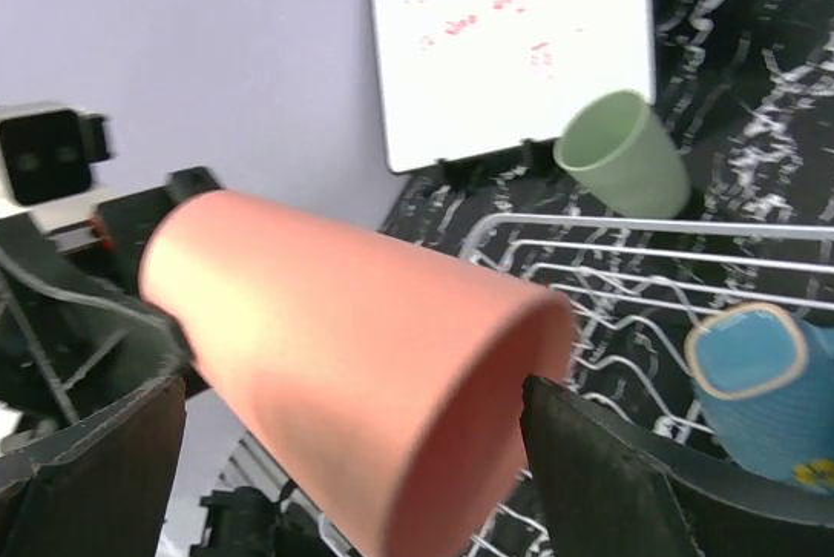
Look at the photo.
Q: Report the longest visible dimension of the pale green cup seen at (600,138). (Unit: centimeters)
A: It's about 12.0 cm long.
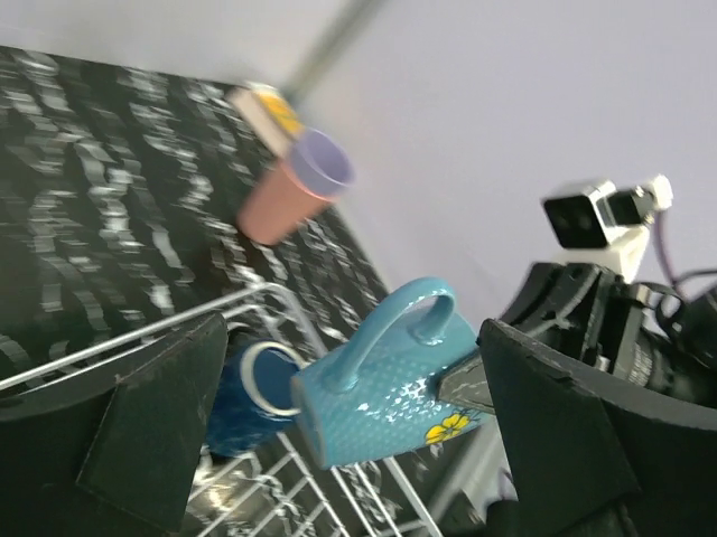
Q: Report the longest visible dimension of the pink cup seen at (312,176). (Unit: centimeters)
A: It's about 17.2 cm long.
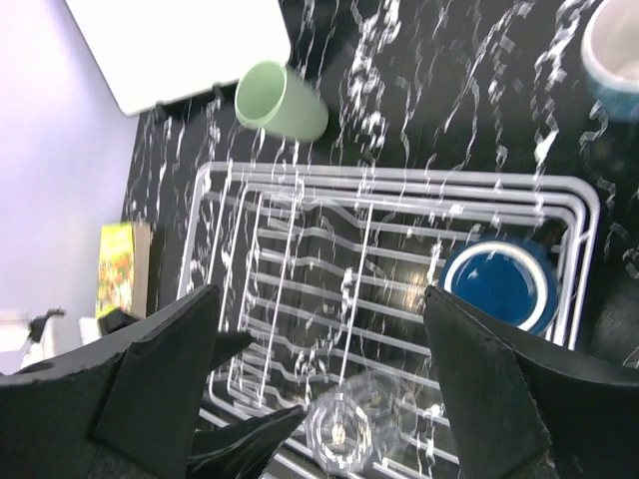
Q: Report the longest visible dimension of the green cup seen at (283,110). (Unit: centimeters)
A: It's about 11.6 cm long.
